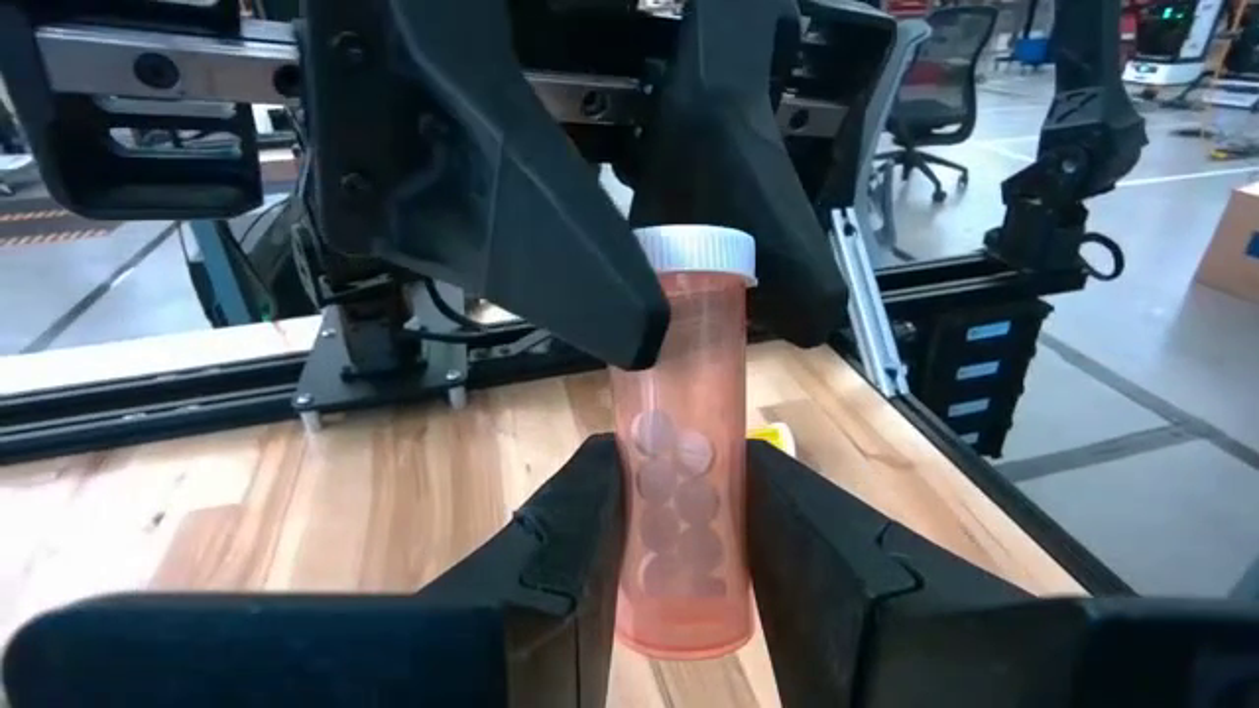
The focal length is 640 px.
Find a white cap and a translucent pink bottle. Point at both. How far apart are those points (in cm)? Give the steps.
White cap: pixel (683, 246), depth ≈ 9.8 cm
Translucent pink bottle: pixel (683, 602), depth ≈ 9.4 cm
Offset in the image plane ≈ 5.3 cm
Depth offset = 9.8 - 9.4 = 0.4 cm
Straight-line distance = √(offset in the image plane² + depth offset²) = √(5.3² + 0.4²) = 5.3 cm
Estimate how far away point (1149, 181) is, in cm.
349.6
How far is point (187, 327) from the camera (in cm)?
249.1
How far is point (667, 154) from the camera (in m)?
0.127
